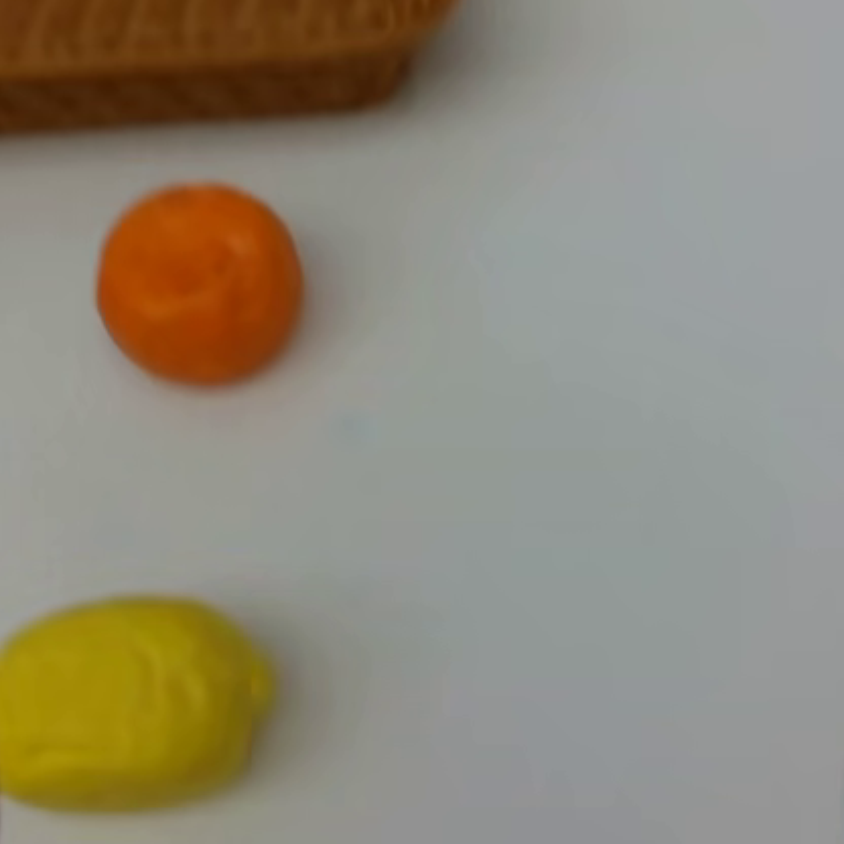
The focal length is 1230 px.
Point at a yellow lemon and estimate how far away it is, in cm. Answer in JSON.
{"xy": [126, 705], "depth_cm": 32.0}
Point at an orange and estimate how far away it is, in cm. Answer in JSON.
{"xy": [199, 278], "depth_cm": 40.8}
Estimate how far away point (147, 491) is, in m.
0.418
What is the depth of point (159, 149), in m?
0.513
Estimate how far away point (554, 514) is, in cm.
39.7
